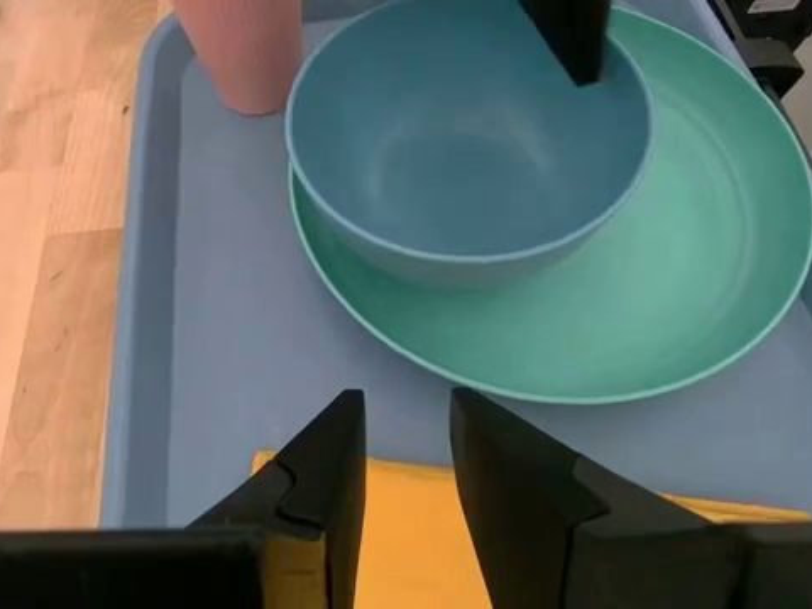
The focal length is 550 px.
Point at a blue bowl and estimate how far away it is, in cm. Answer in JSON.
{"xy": [464, 161], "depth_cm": 29.0}
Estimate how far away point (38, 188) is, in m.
0.327
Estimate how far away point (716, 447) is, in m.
0.238
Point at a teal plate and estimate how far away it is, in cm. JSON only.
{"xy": [685, 322], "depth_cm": 26.1}
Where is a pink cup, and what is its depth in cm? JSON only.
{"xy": [242, 49], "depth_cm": 30.1}
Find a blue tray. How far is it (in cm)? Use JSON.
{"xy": [166, 322], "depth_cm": 27.7}
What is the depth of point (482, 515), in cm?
8.6
